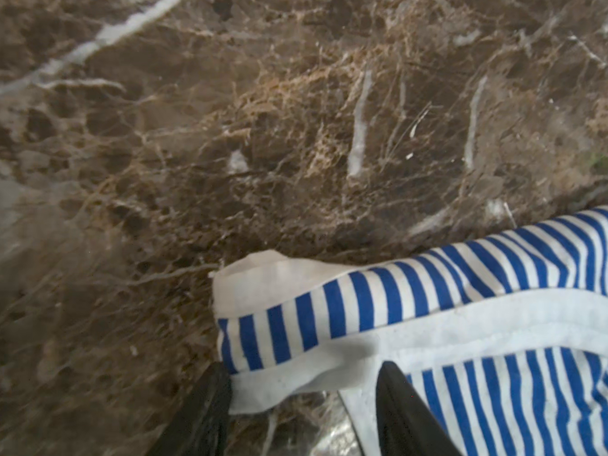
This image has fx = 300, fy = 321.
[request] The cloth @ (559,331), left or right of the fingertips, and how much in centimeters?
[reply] Right by 10 cm.
